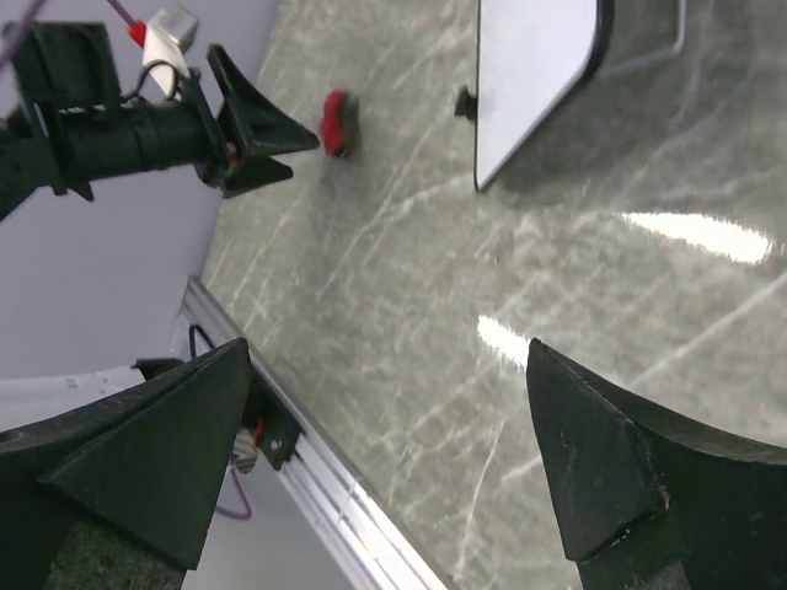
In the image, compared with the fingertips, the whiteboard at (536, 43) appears higher.
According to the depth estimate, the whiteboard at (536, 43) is 25.9 centimeters from the camera.
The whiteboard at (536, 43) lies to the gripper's right.
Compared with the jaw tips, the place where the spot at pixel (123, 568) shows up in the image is lower.
